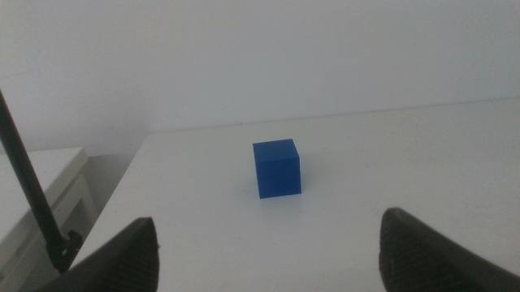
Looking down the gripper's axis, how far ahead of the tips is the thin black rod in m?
0.258

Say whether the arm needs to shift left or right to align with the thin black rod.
left

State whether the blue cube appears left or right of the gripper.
right

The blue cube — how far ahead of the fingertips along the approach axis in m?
0.282

